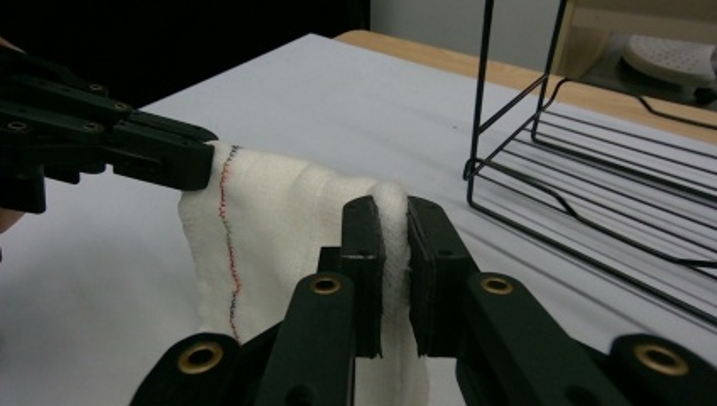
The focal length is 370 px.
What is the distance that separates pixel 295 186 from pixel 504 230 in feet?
0.591

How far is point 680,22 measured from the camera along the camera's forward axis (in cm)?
105.9

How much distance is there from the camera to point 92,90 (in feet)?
0.588

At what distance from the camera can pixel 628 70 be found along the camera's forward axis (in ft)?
5.242

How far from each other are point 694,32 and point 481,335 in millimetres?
1459

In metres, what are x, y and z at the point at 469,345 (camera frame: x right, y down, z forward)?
(0.021, 0.028, 0.070)

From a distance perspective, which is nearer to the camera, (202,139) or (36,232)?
(202,139)

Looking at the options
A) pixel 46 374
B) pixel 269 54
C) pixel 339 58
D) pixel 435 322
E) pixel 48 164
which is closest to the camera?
pixel 435 322

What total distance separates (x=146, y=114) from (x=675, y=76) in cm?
183.0

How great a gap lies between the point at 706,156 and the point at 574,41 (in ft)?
4.336

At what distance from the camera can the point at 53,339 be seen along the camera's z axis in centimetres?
23.8

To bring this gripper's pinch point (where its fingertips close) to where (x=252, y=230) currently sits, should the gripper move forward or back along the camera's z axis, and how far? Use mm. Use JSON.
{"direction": "forward", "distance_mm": 42}

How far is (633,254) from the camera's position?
0.779 ft

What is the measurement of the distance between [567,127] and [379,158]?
17.8cm

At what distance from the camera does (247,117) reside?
1.404ft

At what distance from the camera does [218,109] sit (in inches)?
17.71

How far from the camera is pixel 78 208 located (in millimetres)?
336

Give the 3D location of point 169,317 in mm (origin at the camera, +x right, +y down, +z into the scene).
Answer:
(-124, 76, 241)

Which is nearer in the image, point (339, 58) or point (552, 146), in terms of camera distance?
point (552, 146)

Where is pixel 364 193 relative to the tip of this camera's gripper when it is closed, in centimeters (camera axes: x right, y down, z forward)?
(-0.7, -0.9, 0.2)

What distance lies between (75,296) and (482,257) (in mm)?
290

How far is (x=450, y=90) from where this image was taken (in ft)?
1.376

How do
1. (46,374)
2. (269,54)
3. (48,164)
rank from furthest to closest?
(269,54)
(46,374)
(48,164)

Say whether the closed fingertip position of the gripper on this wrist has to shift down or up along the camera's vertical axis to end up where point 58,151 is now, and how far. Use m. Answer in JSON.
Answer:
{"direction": "up", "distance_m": 0.026}

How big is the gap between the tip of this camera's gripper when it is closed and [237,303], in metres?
0.101

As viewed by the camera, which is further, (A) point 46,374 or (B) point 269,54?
(B) point 269,54

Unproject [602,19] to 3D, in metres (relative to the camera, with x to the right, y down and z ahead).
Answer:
(0.797, -0.596, 1.185)
